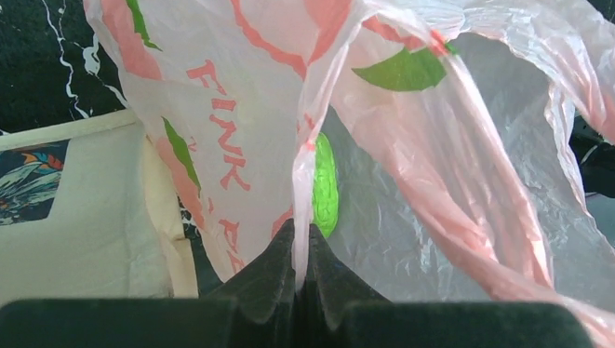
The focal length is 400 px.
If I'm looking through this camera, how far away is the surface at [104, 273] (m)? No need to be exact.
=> About 0.15 m.
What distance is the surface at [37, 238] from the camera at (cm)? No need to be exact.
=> About 18 cm.
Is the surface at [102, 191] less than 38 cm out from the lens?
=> Yes.
